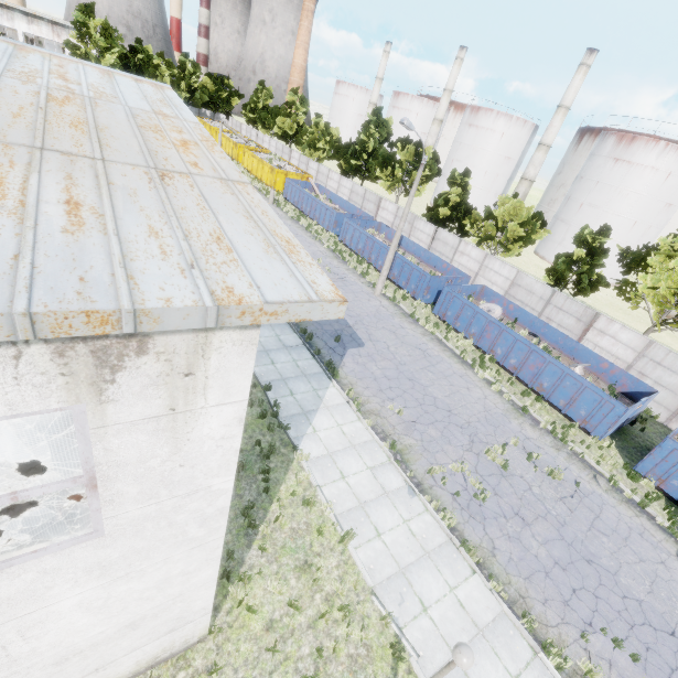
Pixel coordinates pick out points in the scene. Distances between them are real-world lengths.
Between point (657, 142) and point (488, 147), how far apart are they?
23.9 metres

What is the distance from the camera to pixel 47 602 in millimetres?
4089

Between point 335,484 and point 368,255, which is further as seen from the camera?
point 368,255

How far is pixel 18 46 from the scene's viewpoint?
6.53 metres

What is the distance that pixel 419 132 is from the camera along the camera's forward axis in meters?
74.4

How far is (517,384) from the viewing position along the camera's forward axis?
1937cm

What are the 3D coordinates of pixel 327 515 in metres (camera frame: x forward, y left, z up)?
(10.16, 0.31, -5.07)

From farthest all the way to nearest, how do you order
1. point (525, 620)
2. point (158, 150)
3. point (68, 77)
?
point (525, 620), point (68, 77), point (158, 150)

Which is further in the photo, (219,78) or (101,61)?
(219,78)

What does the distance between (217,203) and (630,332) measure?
25198 millimetres

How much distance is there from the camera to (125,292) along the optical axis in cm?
233

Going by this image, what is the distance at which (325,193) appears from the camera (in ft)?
136

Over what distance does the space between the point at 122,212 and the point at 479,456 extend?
14.2 metres

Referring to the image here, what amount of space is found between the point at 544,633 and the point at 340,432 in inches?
305

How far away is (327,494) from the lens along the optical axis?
10719 mm

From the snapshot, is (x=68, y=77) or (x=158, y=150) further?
(x=68, y=77)

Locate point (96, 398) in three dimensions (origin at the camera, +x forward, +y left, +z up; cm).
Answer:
(292, 199, -49)

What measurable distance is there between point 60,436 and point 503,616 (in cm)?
1190

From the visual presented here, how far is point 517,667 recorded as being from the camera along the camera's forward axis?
8.21 m

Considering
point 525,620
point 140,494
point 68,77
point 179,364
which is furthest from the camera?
point 525,620

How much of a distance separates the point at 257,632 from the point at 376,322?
1589 cm

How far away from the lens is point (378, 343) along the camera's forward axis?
19.1 m

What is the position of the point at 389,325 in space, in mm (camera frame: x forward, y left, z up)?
(21208, -3072, 804)
